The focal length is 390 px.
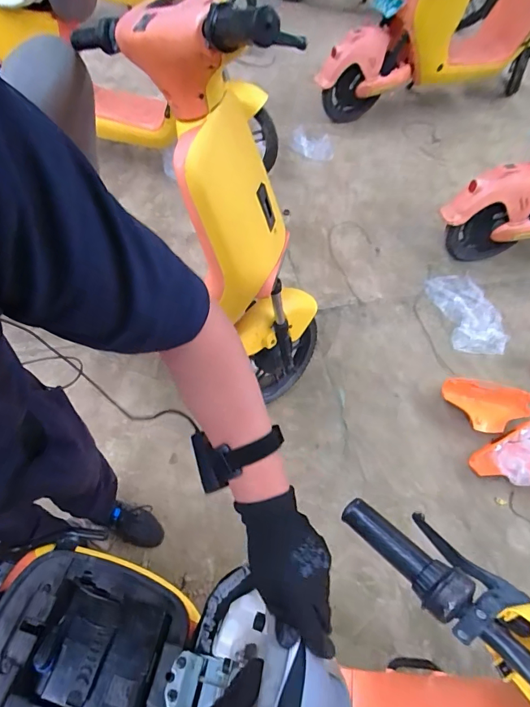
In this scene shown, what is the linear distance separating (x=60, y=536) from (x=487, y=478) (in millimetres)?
1384

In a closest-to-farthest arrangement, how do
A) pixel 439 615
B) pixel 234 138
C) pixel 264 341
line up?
1. pixel 439 615
2. pixel 234 138
3. pixel 264 341

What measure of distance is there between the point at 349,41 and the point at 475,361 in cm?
167.9

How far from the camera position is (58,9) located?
1504 mm

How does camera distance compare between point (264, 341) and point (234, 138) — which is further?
point (264, 341)

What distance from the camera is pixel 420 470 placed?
4.214 feet

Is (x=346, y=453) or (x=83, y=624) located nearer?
(x=83, y=624)

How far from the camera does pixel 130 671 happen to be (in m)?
0.555

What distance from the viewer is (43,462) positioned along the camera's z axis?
1.600 feet

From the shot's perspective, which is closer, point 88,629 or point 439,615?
point 439,615

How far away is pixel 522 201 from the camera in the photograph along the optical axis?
1730 mm

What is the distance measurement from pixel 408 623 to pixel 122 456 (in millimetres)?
1084

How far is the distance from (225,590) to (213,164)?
2.567 ft

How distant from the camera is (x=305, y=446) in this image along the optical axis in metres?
1.426

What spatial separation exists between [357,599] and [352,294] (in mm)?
1194

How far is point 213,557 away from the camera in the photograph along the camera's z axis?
124.0cm

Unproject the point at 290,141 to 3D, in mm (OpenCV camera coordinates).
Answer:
(111, -1159, 2326)

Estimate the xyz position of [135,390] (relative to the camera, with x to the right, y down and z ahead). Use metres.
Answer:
(-0.468, 0.140, 1.345)

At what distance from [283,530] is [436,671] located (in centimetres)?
73.5

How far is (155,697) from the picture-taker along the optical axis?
55.2 centimetres

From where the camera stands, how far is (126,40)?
710 mm

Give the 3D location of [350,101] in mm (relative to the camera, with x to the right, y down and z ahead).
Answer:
(435, -1360, 2355)

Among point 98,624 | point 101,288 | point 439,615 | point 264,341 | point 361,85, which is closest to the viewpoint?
point 101,288
